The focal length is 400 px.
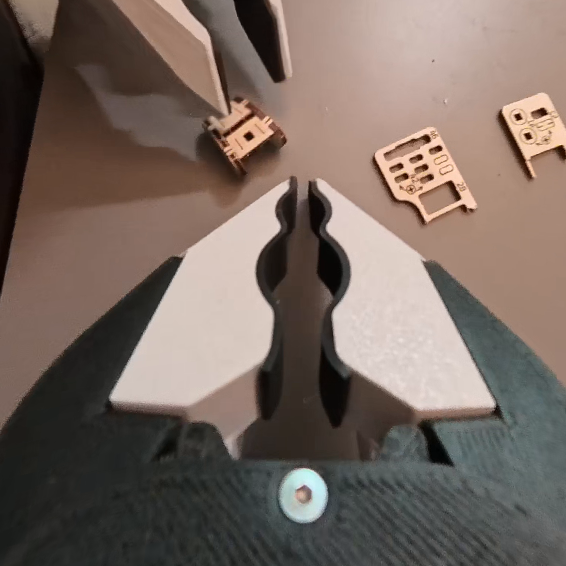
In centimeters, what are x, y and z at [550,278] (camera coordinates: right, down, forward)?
(10.6, -0.3, 15.5)

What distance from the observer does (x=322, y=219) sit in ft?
0.389

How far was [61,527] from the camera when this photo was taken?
5.4 centimetres

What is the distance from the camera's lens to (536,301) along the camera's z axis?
0.507 feet

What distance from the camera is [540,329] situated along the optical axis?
155 mm

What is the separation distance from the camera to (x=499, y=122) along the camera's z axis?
155 millimetres

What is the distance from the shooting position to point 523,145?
0.497 feet

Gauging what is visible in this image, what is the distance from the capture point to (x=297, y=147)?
15.5cm

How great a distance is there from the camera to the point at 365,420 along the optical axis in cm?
7.6

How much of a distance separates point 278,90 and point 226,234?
8.6 centimetres

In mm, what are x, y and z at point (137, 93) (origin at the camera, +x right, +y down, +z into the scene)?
(-59, -78, 155)

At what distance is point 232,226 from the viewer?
105mm

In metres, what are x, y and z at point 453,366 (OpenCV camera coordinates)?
(0.030, 0.014, 0.072)
